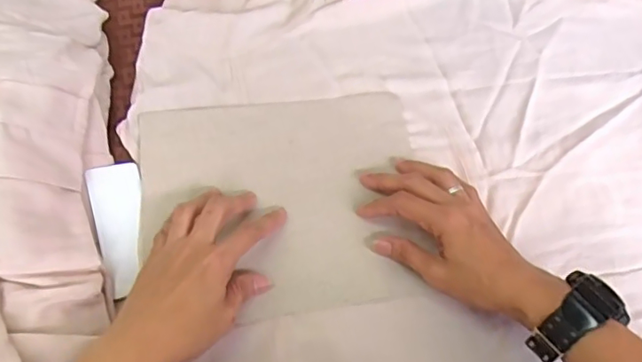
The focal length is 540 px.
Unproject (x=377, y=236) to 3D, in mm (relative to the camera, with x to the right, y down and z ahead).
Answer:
(50, 49, 477)

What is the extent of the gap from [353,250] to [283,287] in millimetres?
70

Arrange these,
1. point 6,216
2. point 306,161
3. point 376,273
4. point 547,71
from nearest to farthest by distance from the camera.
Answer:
point 6,216, point 376,273, point 306,161, point 547,71

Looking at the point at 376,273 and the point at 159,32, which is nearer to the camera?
the point at 376,273

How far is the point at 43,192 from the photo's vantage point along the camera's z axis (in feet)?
1.376

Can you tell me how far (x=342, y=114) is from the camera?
53.2 cm

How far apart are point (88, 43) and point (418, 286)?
378mm

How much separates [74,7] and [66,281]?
0.279 metres

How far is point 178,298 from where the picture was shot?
373 millimetres

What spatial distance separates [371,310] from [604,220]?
231 millimetres

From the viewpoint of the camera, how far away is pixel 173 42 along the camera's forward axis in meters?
0.538

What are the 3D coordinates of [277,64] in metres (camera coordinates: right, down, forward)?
(-0.046, -0.121, 0.559)

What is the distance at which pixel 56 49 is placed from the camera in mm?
461

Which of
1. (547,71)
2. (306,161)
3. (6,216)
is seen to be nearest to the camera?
(6,216)

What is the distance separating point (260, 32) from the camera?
22.34 inches

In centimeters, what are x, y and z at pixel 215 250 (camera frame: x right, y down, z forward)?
(-8.1, 5.3, 41.0)

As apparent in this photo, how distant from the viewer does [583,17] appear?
59.9 centimetres

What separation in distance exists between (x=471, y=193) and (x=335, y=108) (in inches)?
6.15

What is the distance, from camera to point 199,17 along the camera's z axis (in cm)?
55.2

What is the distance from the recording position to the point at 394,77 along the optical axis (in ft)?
1.826

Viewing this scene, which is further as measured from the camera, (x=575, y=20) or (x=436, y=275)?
(x=575, y=20)

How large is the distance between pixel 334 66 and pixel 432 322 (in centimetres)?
27.4
